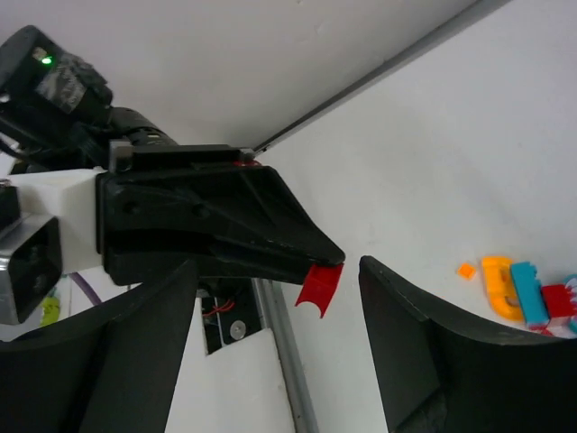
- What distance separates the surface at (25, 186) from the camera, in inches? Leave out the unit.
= 6.5
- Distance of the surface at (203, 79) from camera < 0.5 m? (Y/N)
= N
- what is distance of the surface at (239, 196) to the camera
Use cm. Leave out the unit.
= 20.8
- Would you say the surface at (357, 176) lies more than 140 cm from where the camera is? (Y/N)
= N
